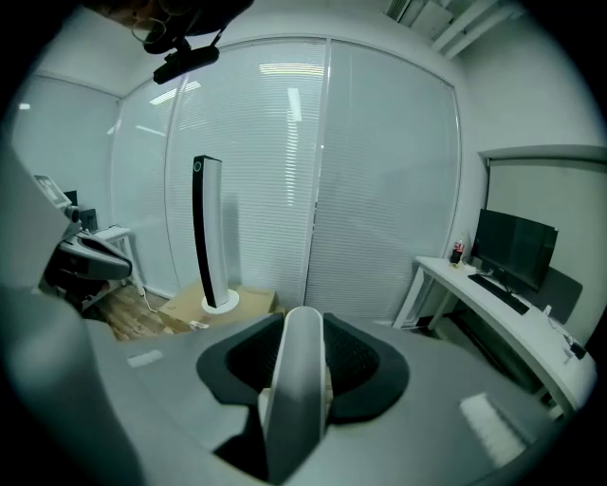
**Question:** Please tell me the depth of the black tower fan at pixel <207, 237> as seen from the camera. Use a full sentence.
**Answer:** Relative to the camera, the black tower fan at pixel <207, 237> sits at a depth of 0.633 meters.

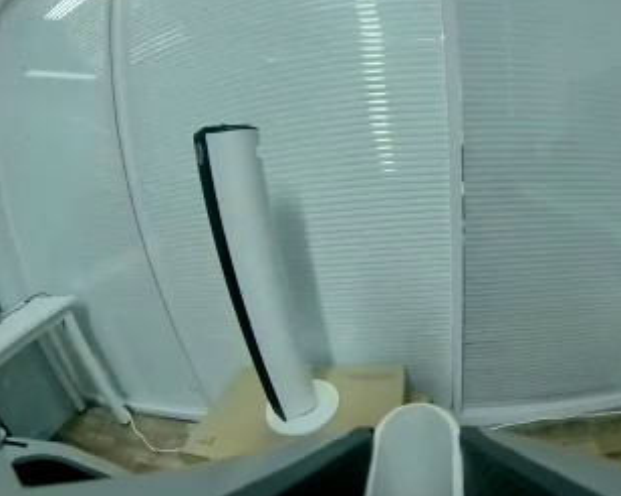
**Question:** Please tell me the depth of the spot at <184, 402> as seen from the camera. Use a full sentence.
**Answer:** Relative to the camera, the spot at <184, 402> sits at a depth of 1.524 meters.

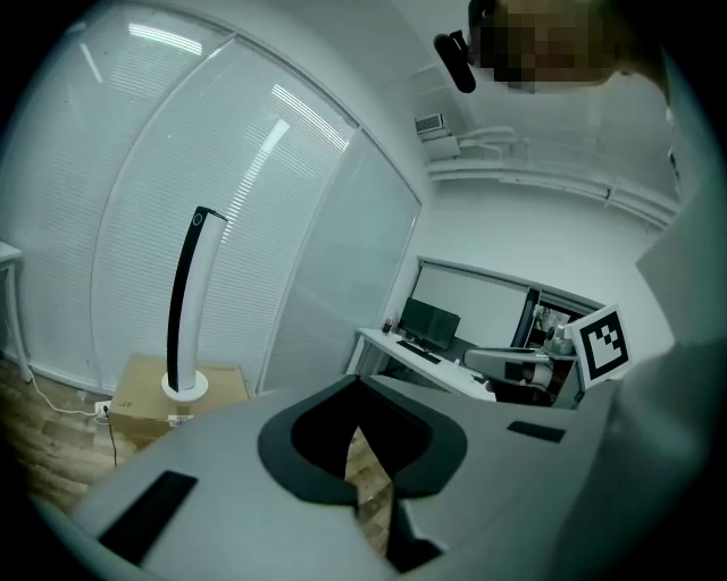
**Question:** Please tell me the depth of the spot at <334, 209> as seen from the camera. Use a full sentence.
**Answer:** Relative to the camera, the spot at <334, 209> sits at a depth of 1.191 meters.

